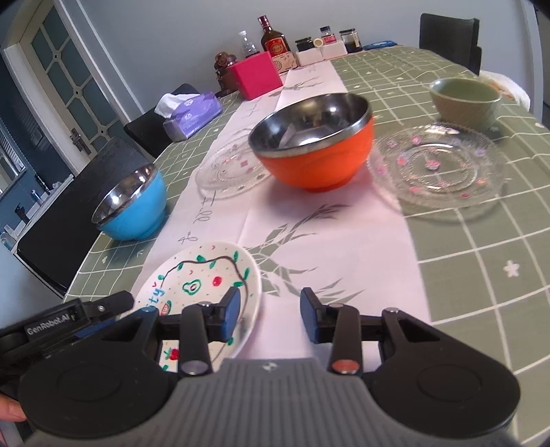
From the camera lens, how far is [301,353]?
6.06 inches

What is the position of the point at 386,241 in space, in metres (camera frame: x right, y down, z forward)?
(0.090, 0.008, 0.187)

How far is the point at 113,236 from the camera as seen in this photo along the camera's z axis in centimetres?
32.1

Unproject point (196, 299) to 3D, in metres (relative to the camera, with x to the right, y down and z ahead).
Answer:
(-0.066, 0.060, 0.216)

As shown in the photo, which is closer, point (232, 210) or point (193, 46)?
point (232, 210)

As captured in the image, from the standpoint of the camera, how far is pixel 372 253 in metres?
0.186

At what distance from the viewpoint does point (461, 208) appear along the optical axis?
0.570ft

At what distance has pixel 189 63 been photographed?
37.06 inches

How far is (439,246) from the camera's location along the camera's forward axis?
0.533 ft

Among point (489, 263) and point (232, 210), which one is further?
point (232, 210)

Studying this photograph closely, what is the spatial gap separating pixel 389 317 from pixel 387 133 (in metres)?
0.282

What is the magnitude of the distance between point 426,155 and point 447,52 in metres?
0.557

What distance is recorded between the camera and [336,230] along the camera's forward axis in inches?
8.53

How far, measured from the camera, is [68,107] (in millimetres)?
1263

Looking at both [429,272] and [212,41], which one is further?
[212,41]

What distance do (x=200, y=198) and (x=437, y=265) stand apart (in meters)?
0.310

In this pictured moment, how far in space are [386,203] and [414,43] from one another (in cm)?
101.9
